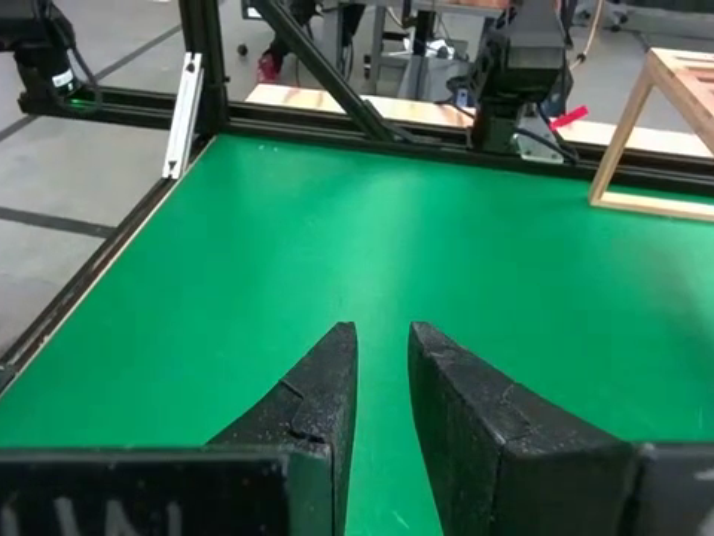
farther object (point [64, 372] | point [580, 201]) = point [580, 201]
point [604, 389] depth (from camera) = 367 mm
sensor-to-point [652, 459] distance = 39 mm
depth to point [203, 55] = 566 mm
point [381, 252] depth estimate = 473 mm
point [162, 292] depth value = 415 mm
Euclidean distance point [162, 292] to point [580, 201] = 462 mm
